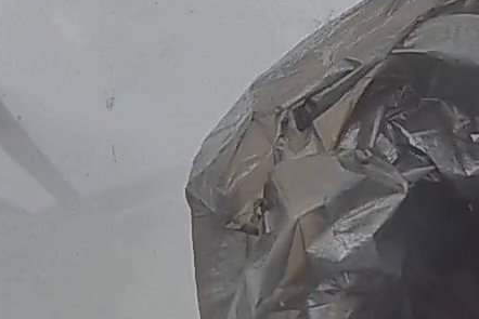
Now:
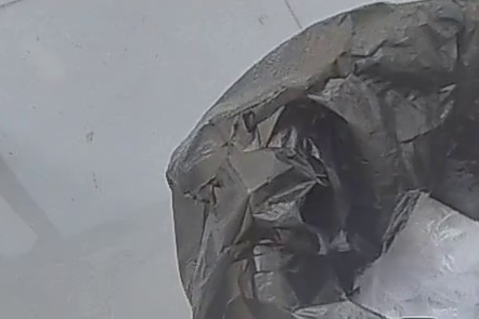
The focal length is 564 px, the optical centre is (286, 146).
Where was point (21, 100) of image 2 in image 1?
[38, 54]
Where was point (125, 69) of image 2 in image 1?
[157, 24]
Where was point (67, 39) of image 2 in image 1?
out of view
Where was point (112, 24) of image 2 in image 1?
out of view
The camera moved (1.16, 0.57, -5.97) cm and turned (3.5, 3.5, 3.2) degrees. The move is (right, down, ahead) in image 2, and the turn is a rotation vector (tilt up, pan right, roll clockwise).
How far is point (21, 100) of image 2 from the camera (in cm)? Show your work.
Same point in image 1: (38, 54)
Lens distortion: too large to triangulate
Depth ≈ 45.0 cm
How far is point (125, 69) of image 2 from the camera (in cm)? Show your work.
Same point in image 1: (157, 24)
Lens distortion: small
With the camera's turn undone = (157, 24) rotated by (-3.5, -3.5, -3.2) degrees = (116, 66)
Shift in x = 116 − 125 = -9 px, too small to triangulate
Depth ≈ 47.7 cm
